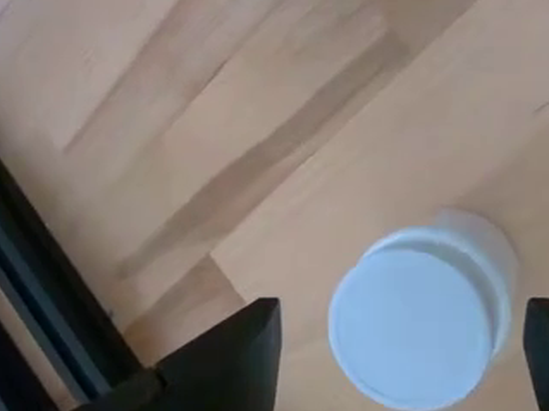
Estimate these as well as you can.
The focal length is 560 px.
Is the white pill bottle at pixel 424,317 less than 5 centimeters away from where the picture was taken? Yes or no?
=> No
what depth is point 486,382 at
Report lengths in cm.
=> 17.7 centimeters
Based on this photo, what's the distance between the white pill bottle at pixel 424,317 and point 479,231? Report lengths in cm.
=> 6.5 centimeters
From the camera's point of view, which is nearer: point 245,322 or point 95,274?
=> Point 245,322
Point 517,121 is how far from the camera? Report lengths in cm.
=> 16.7 centimeters
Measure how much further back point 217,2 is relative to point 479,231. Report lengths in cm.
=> 3.8 centimeters
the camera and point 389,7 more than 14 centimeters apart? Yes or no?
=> Yes
